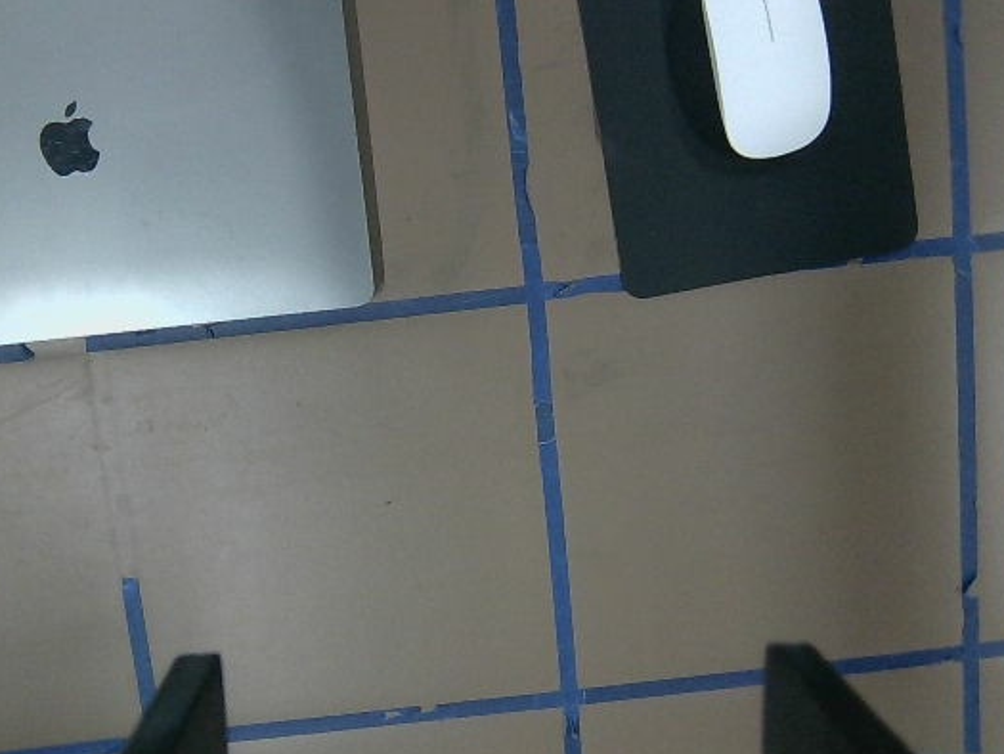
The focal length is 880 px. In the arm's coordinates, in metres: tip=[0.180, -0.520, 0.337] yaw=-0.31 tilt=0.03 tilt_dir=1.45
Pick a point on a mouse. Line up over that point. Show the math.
Mouse: pixel (769, 52)
Going straight down, the gripper lands at: (450, 411)
Gap right in the picture ≈ 0.166 m
Gap up in the picture ≈ 0.187 m
Picture right, in the arm's axes = (cos(yaw), sin(yaw)) = (cos(-0.31), sin(-0.31)) = (0.952, -0.305)
Picture up, in the arm's axes = (-sin(yaw), cos(yaw)) = (0.305, 0.952)
Move = gap right × picture right + gap up × picture up = 0.166 × (0.952, -0.305) + 0.187 × (0.305, 0.952) = (0.215, 0.127) m
New position = tip + move = (0.180, -0.520) + (0.215, 0.127) = (0.395, -0.393) m
Length of the move = √(0.215² + 0.127²) = 0.250 m
Lined up before the move (within 0.02 m)? 0.250 ≥ 0.02, so no
